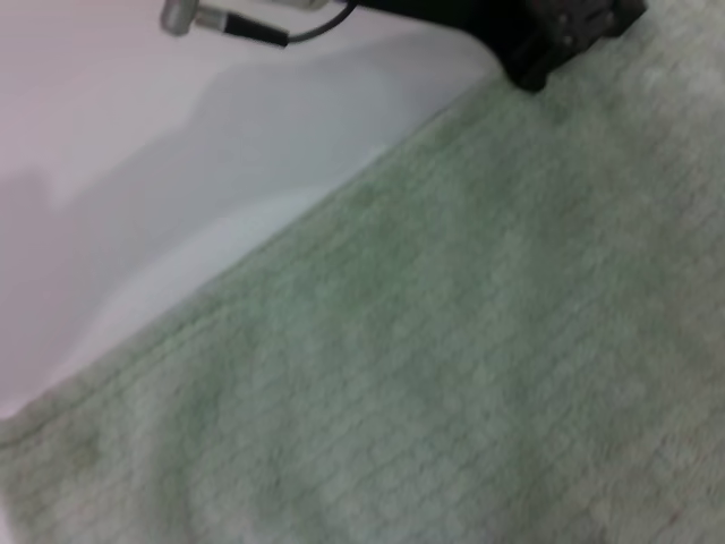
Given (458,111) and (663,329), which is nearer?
(663,329)

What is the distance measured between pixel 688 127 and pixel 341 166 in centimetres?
14.1

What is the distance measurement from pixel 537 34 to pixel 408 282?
10.4 centimetres

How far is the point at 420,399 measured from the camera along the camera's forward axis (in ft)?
0.825

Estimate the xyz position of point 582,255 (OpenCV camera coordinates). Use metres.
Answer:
(0.079, -0.007, 0.257)

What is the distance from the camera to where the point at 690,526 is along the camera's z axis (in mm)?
217

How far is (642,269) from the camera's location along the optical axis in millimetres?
249

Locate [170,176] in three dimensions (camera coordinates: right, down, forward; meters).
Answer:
(-0.095, -0.046, 0.327)

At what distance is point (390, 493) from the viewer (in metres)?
0.242

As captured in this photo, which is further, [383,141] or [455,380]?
[383,141]

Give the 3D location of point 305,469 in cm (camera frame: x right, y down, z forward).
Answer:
(-2.4, 7.2, 25.2)

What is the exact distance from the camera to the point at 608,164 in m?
0.267

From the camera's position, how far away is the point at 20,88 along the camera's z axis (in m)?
0.373

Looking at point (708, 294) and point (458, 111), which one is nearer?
point (708, 294)

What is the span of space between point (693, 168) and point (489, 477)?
5.42 inches

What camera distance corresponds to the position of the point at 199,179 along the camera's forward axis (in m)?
0.322

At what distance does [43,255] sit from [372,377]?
0.178 m

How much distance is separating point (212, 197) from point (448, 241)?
0.378ft

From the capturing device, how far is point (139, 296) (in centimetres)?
30.7

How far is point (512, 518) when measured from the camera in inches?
9.03
